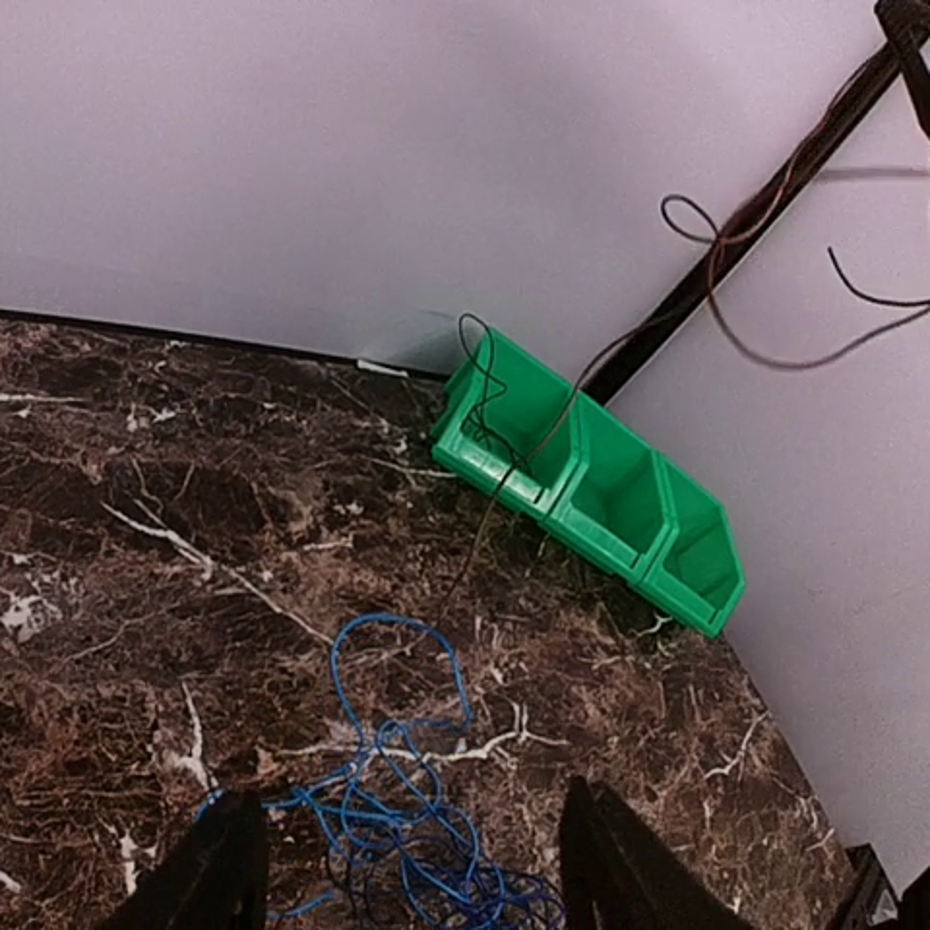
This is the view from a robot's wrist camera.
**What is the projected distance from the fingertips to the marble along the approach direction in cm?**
24.0 centimeters.

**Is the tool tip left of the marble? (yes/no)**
No.

